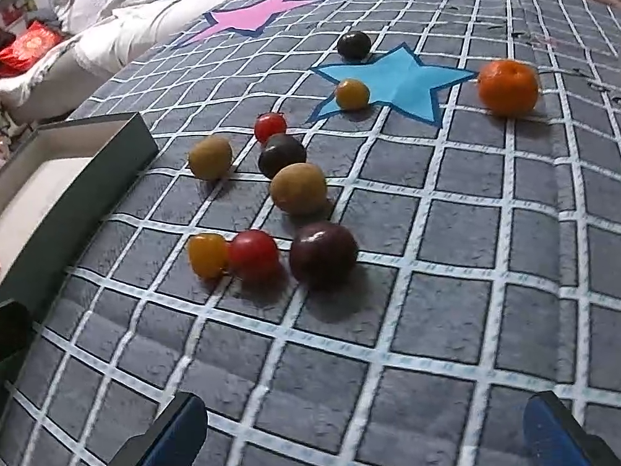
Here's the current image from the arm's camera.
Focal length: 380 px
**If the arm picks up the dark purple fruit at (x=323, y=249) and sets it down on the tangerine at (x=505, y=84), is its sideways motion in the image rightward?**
Yes.

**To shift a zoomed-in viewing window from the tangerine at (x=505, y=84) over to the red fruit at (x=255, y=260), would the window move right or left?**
Left.

